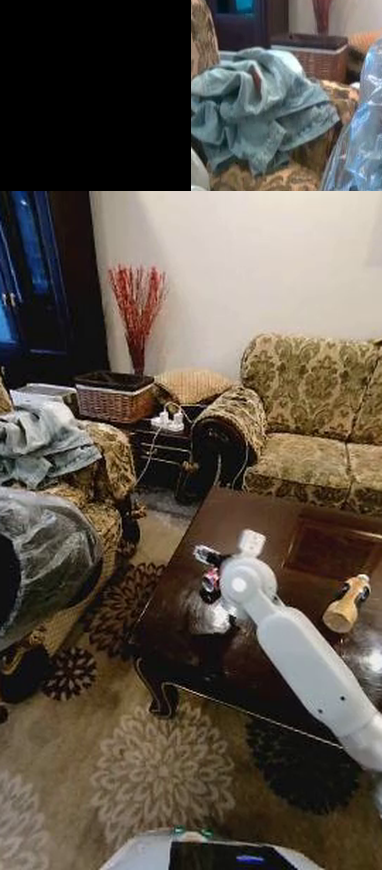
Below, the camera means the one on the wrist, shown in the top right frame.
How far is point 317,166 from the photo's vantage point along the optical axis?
107.2 centimetres

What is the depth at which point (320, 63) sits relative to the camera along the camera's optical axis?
1.830 m

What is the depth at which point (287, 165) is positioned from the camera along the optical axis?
1.045m

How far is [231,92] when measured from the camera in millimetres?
1119

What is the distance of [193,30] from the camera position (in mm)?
1347

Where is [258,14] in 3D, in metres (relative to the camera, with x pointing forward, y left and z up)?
(2.401, 0.195, 0.457)

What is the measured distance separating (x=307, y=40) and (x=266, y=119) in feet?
3.404

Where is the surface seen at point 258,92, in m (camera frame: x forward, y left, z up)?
(1.087, 0.088, 0.009)

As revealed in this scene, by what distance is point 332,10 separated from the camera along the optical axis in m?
2.554

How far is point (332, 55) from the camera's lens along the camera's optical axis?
1.803 meters

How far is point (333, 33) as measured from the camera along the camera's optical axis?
2570 millimetres

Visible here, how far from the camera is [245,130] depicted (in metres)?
1.082

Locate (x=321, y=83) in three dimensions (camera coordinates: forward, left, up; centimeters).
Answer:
(128.3, -15.0, 3.8)

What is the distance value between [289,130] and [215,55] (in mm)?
498
